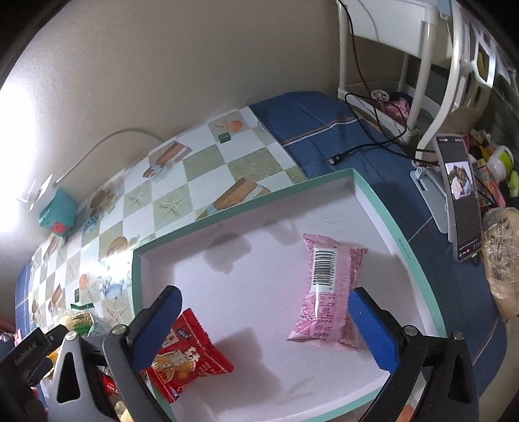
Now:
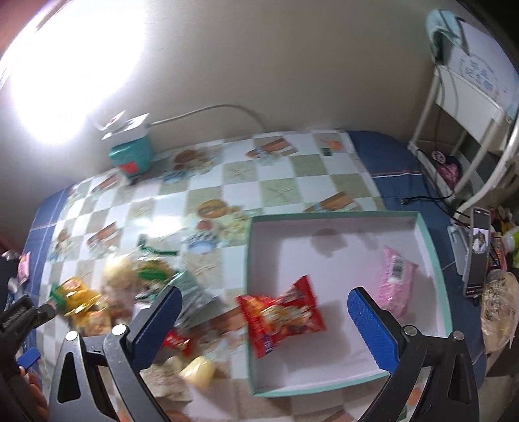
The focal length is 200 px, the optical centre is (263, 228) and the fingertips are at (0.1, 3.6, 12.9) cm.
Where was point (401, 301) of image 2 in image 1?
[334, 319]
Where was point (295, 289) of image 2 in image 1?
[176, 328]
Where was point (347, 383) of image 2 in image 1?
out of view
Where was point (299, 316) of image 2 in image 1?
[185, 361]
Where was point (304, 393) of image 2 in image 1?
out of view
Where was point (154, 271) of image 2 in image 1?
[81, 325]
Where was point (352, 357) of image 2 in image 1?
[287, 393]
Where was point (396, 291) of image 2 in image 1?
[325, 304]
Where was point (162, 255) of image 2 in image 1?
[86, 308]
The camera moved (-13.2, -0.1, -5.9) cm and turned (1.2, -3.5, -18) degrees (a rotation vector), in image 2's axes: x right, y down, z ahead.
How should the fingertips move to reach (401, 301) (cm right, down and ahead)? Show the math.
Match in image 1: (334, 319)
Lens distortion: too large to triangulate
Depth by eye ≈ 19.5 cm
Right of the camera ≈ 17.4 cm
Down from the camera ≈ 9.1 cm
From the fingertips = (right, down, depth) - fingertips = (17.4, 9.1, 19.5) - (0.1, 3.6, 12.9) = (17.3, 5.5, 6.6) cm
Between the fingers? no
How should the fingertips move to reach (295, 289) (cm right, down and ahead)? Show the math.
Match in image 1: (176, 328)
Lens distortion: too large to triangulate
Depth by eye ≈ 21.7 cm
Right of the camera ≈ 3.6 cm
Down from the camera ≈ 6.8 cm
From the fingertips = (right, down, depth) - fingertips = (3.6, 6.8, 21.7) - (0.1, 3.6, 12.9) = (3.5, 3.2, 8.8) cm
Between the fingers? no
